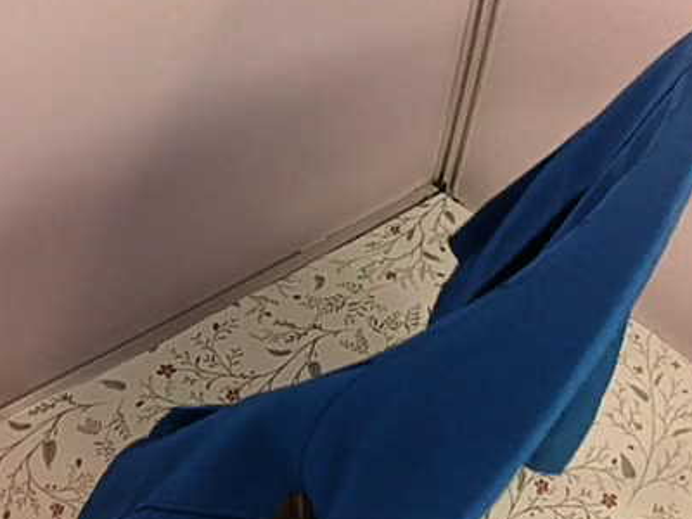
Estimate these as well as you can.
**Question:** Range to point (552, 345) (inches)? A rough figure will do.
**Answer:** 4 inches.

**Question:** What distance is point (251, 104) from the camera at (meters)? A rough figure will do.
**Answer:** 0.56 meters.

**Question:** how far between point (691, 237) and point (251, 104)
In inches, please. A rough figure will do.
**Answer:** 22 inches.

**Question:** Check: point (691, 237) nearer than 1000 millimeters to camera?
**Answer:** Yes.

